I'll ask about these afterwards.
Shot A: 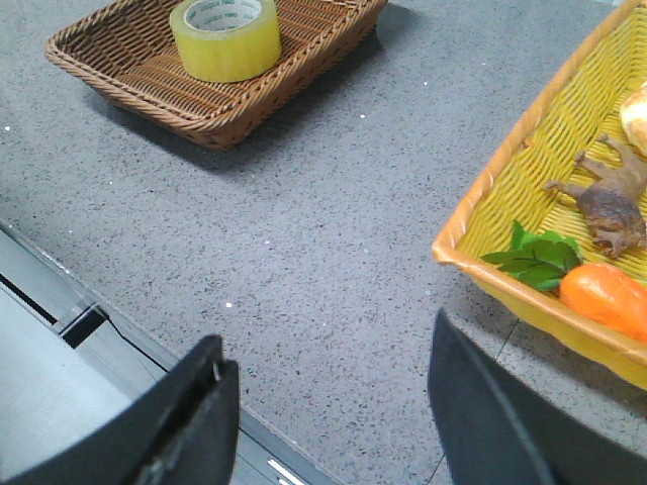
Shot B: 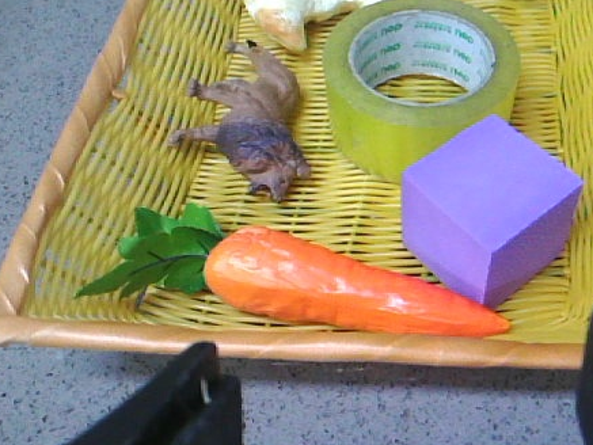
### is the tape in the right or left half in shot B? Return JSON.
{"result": "right"}

